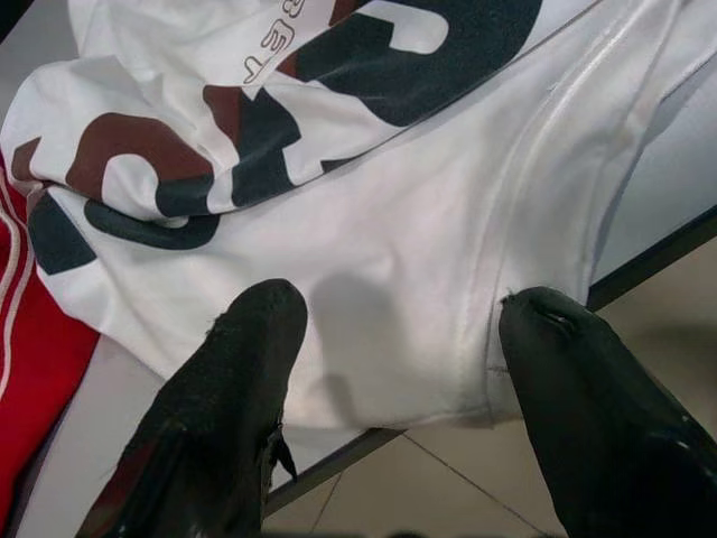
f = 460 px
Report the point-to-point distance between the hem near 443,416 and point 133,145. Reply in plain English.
About 16.7 cm, straight-line.
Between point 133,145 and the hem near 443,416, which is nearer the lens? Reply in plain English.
It's the hem near 443,416.
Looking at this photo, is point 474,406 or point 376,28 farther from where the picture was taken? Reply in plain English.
Point 376,28 is further.
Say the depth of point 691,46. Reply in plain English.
Close to 10.5 cm.
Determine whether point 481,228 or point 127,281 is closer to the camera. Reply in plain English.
Point 481,228 is closest.
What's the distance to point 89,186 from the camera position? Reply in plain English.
Close to 19.2 cm.
